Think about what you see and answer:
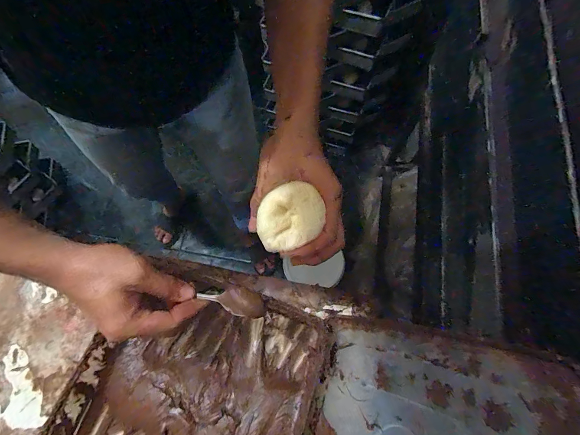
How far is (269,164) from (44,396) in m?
0.461

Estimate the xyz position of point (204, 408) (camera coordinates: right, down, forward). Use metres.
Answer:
(-0.109, 0.244, 0.386)

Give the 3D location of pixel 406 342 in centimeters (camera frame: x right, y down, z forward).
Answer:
(12.8, 13.8, 33.3)

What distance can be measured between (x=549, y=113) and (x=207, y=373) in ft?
1.667

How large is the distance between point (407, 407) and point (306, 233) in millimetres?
209

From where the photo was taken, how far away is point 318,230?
27.3 centimetres

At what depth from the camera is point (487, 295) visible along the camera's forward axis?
1.214 ft

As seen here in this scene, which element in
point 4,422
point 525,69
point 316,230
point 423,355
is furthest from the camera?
point 4,422

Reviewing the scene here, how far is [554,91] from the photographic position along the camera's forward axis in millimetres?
315

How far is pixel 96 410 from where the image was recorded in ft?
1.344

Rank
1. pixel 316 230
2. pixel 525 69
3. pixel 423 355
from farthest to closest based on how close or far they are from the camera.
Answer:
1. pixel 525 69
2. pixel 423 355
3. pixel 316 230

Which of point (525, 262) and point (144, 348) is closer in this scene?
point (525, 262)

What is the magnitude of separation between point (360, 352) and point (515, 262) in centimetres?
20.3

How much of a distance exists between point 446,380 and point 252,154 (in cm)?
46.5

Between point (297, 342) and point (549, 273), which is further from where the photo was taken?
point (297, 342)

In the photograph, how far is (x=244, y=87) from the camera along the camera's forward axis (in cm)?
54.6

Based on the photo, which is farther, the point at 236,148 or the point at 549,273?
the point at 236,148

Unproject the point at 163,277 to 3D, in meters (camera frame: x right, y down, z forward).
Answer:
(-0.124, 0.059, 0.298)

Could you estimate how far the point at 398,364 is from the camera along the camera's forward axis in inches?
12.98

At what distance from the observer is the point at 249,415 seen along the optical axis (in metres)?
0.382

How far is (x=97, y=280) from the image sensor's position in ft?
0.887

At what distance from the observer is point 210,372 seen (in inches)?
16.20

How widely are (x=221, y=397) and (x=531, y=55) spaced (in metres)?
0.569
